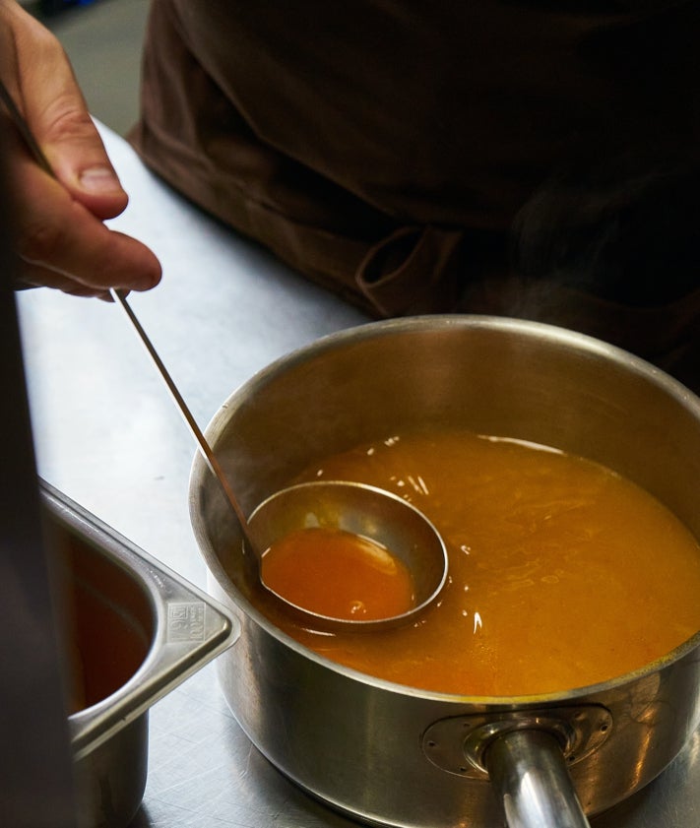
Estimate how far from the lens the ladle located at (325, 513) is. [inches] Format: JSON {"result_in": 32.4}
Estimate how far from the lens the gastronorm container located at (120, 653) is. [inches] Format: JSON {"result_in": 25.9}
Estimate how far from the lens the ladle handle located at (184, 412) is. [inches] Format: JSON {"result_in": 28.1}
